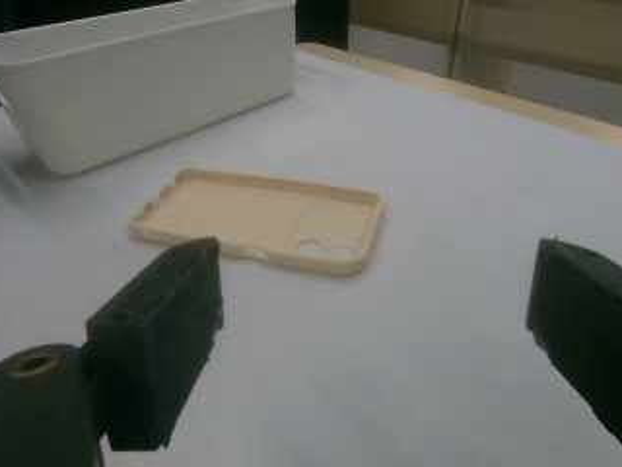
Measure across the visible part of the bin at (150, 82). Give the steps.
Real span ≈ 25.6 cm
Edge pixels: (6, 109), (293, 58)
Span in the image = sqrt((293 - 6)^2 + (109 - 58)^2) = 291 px
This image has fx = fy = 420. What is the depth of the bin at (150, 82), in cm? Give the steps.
Distance = focal length * real span / span in the image = 420 * 25.6 / 291 = 36.9 cm
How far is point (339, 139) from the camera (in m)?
0.391
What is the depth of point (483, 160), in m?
0.356
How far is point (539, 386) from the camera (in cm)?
19.7
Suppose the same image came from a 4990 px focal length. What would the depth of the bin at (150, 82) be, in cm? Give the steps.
Distance = focal length * real span / span in the image = 4990 * 25.6 / 291 = 439.0 cm
